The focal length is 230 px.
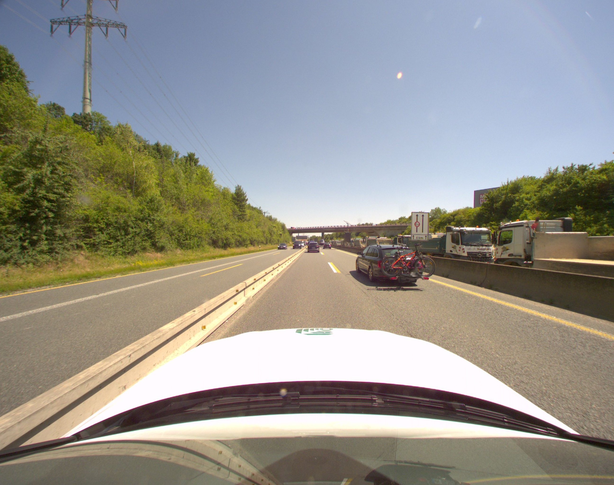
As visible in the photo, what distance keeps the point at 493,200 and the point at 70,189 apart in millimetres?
62039

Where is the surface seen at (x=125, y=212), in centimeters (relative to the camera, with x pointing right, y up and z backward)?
(-1292, 199, -1595)

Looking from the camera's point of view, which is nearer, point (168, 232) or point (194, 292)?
point (194, 292)

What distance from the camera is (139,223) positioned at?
1681 cm

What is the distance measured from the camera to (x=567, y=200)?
29.6 m

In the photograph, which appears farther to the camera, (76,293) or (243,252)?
(243,252)

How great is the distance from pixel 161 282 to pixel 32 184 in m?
7.18

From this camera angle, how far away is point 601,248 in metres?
9.97

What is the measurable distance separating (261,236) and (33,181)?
1770 inches

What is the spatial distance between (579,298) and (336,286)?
5801 mm

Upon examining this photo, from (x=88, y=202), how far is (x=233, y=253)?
16.4 metres

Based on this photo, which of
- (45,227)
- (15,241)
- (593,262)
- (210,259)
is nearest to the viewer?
(593,262)

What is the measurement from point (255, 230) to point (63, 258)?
136 feet

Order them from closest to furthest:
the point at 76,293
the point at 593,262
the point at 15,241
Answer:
the point at 76,293 → the point at 593,262 → the point at 15,241

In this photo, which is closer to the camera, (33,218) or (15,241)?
(15,241)

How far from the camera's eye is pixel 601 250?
391 inches

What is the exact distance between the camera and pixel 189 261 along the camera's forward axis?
17818 mm

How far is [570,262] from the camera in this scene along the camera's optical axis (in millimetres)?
8960

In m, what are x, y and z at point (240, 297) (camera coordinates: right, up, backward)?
(-1.72, -1.34, -5.56)

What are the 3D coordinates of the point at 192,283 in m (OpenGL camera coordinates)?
(-4.47, -1.56, -8.63)

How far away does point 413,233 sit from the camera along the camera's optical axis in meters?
16.2

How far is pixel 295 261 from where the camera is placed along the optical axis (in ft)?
62.2

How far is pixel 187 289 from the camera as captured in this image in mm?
7546
